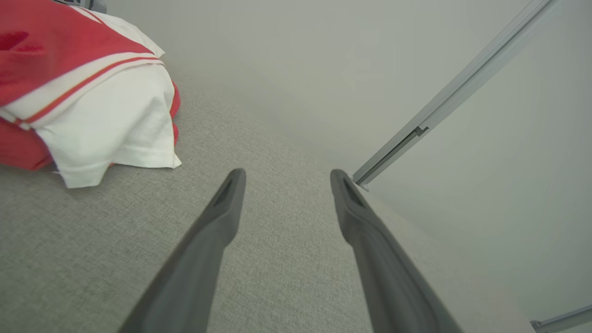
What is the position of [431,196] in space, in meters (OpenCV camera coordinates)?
(0.455, 0.119, 0.750)

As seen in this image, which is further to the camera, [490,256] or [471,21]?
[490,256]

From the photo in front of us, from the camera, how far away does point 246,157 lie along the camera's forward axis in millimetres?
308

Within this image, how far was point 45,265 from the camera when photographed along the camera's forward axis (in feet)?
0.431

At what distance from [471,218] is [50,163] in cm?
100.1

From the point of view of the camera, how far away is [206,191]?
0.231m

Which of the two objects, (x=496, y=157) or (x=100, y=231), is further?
(x=496, y=157)

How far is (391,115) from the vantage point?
2.147ft

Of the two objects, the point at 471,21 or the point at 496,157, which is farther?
the point at 496,157

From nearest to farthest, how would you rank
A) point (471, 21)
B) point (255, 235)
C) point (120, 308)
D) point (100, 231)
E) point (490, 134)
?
point (120, 308) → point (100, 231) → point (255, 235) → point (471, 21) → point (490, 134)

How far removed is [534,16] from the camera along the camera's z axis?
1.620 feet

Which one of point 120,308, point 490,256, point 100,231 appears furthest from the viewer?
point 490,256

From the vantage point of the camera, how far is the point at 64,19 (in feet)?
0.561

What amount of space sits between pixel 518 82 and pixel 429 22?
280 millimetres

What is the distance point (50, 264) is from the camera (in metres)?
0.133

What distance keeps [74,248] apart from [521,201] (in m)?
1.020

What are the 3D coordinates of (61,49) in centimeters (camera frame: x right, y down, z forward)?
(-17.3, -8.3, 15.7)

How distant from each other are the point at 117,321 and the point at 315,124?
2.105ft

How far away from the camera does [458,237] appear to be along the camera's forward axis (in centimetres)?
79.8

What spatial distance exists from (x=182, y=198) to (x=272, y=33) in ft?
1.844

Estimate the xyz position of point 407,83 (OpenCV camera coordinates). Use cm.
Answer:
(30.5, -21.2, 60.6)

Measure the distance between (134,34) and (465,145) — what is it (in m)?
0.803

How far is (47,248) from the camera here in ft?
0.450
